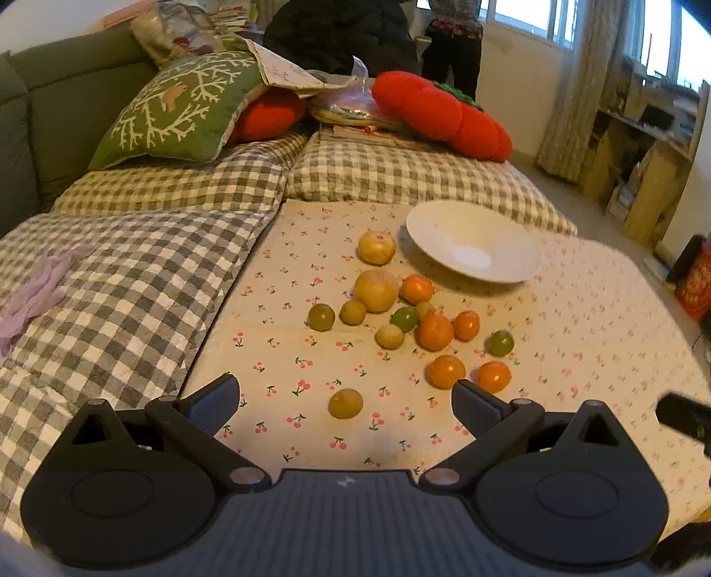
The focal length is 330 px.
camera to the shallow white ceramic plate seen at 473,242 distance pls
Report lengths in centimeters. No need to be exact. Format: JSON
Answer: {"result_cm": 50}
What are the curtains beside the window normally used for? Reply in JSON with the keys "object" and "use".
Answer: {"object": "curtains", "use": "covering a window to block light and give privacy"}
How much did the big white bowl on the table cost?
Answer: The photo can't show what the bowl cost, so I can't tell.
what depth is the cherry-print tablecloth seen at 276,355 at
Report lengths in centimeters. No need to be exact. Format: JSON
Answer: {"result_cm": 33}
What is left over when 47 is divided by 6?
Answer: The remainder is 5, since 6 times 7 is 42.
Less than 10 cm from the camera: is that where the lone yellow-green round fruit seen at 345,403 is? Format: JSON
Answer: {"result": false}
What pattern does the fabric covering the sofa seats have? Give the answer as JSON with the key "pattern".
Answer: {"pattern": "checked"}
